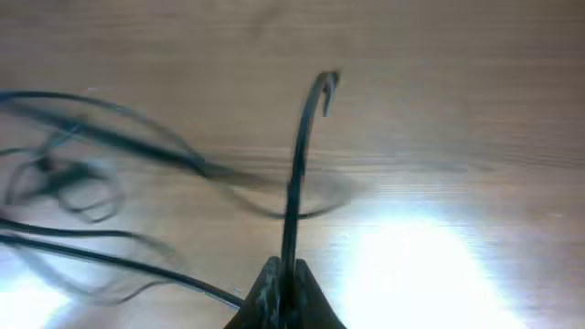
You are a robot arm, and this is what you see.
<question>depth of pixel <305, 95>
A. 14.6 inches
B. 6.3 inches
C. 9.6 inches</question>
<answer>A</answer>
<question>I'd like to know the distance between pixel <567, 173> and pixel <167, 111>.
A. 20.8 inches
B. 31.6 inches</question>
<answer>A</answer>
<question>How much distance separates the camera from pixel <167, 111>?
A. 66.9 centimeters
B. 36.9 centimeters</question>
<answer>B</answer>
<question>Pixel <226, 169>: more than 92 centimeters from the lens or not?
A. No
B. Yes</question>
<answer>A</answer>
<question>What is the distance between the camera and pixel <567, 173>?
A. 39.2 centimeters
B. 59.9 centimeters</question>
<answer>A</answer>
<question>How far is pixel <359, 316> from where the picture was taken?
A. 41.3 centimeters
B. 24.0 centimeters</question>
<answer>A</answer>
